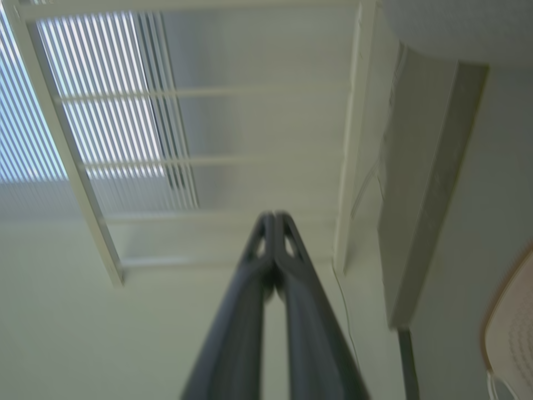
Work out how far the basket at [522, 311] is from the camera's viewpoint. I'd estimate 41.4 centimeters.
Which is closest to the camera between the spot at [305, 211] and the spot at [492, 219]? The spot at [492, 219], I think.
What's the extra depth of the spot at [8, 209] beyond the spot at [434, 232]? 42.5 centimeters behind.
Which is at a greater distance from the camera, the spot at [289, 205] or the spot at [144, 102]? That's the spot at [289, 205].
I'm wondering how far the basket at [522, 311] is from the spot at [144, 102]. It's about 101.7 centimeters.
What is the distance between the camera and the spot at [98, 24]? Approximately 75.3 centimeters.
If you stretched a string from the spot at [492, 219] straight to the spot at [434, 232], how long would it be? It's about 19.7 centimeters.
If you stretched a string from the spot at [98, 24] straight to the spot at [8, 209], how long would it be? That's roughly 100.2 centimeters.
